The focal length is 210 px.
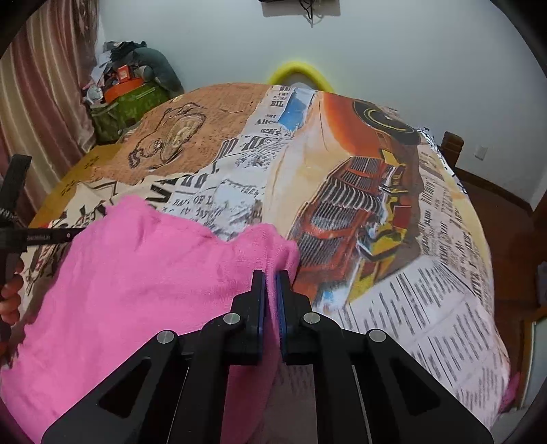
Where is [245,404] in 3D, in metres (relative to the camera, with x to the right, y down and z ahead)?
(-0.011, 0.088, 0.077)

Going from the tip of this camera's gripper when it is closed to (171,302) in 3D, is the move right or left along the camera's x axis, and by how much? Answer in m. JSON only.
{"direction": "left", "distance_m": 0.058}

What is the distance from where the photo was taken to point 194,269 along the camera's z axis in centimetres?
12.9

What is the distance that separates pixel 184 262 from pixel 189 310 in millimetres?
37

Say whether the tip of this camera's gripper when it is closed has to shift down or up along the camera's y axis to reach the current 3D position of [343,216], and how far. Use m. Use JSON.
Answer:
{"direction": "up", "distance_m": 0.045}

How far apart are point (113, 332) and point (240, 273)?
0.305ft

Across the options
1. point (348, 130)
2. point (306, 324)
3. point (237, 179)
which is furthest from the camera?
point (348, 130)

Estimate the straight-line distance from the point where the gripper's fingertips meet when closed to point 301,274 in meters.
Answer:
0.02

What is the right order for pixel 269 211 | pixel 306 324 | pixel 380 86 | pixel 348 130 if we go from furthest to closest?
pixel 380 86 > pixel 348 130 > pixel 269 211 > pixel 306 324

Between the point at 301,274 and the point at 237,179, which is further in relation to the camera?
the point at 237,179

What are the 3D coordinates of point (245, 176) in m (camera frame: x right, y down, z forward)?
(-0.021, -0.049, 0.200)

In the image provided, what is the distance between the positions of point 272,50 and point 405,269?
1.28 meters

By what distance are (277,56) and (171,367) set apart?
52.26 inches

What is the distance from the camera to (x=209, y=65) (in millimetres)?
1042

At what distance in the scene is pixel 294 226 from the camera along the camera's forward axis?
0.15 m

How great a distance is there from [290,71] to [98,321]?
4.221 feet

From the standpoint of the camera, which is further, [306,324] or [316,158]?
[316,158]

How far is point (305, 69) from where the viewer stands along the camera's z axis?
912 millimetres

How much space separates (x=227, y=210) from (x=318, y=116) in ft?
1.00

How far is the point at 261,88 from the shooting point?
461mm

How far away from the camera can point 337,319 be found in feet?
0.36

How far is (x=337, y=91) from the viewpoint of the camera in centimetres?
96.2

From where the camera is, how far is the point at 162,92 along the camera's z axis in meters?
1.19

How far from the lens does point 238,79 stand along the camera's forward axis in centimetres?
109.0

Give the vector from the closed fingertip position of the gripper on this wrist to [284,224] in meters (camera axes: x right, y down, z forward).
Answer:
(0.012, -0.039, 0.028)

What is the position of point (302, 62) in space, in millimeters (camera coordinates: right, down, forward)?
(191, -914, 896)
